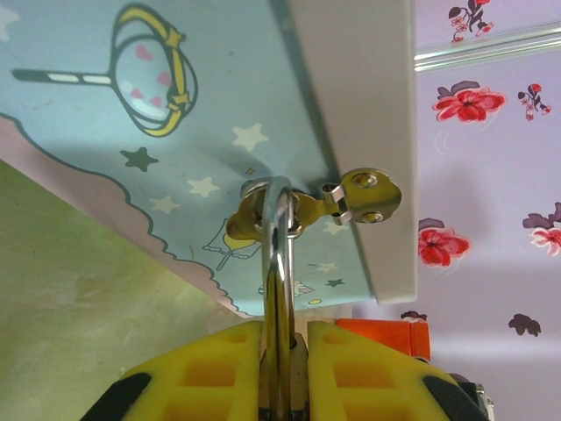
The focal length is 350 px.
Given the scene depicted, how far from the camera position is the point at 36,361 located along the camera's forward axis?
89mm

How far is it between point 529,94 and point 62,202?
0.76 meters

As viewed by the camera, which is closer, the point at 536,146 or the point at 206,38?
the point at 206,38

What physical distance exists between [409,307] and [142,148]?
62.1 centimetres

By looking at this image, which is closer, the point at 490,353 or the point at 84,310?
the point at 84,310

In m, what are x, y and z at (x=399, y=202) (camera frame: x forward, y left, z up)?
(0.072, -0.025, 0.002)

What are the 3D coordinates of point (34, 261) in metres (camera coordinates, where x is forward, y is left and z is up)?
(0.090, 0.065, -0.014)

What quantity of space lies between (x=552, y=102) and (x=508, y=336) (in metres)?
0.41

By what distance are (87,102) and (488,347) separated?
66.0 cm

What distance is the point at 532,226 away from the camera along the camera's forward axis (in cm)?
56.8

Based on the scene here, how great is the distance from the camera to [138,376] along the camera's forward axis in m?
0.06

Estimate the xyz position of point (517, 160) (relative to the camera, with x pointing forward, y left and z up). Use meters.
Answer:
(0.598, -0.416, 0.088)

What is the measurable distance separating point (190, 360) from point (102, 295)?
5.5 cm

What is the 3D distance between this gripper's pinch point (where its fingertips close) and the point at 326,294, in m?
0.03

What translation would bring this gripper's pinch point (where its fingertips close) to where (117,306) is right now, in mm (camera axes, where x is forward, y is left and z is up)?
(20, 56, -3)

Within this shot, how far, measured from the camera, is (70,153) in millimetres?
63

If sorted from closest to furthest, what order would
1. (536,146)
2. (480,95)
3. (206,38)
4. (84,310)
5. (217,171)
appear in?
(206,38), (217,171), (84,310), (536,146), (480,95)

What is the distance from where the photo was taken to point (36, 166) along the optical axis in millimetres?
68

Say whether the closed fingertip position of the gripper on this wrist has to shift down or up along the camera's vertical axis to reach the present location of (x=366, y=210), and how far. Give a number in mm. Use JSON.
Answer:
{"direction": "up", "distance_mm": 30}

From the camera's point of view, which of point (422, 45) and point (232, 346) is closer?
point (232, 346)

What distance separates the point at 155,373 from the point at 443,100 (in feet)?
2.40

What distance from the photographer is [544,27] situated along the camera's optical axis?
60.5 cm

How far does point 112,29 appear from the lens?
4.5cm

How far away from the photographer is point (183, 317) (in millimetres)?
148

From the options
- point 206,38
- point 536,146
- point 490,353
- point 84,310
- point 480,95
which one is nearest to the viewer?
point 206,38

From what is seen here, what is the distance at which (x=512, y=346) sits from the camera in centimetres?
53.9

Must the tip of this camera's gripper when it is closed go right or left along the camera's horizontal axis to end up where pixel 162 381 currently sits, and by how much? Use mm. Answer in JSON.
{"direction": "left", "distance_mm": 23}
